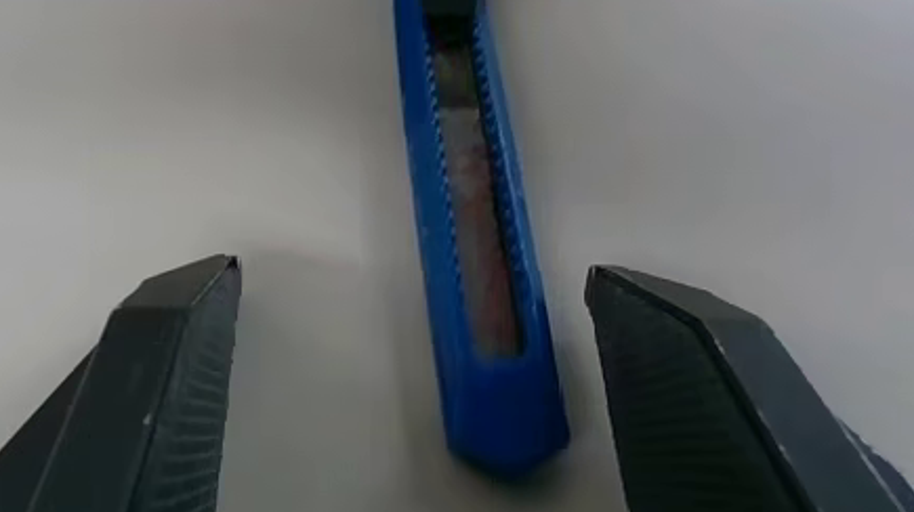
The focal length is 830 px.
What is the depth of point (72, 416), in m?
0.065
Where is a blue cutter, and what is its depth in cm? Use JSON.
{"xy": [507, 424], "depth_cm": 9.7}
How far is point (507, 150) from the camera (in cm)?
12.0
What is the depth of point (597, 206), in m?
0.122
